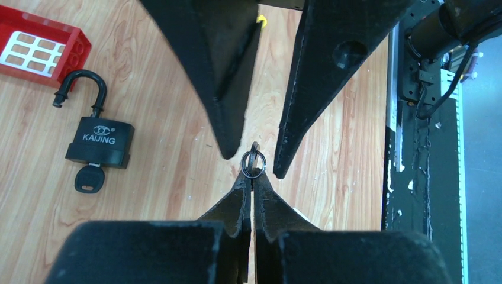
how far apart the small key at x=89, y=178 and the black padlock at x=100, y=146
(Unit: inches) 1.4 inches
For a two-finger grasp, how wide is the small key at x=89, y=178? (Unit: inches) I'd say 1.1 inches.
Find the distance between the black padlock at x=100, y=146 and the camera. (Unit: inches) The depth is 10.3 inches.
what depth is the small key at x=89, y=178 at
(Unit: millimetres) The small key at x=89, y=178 sits about 260 millimetres away.
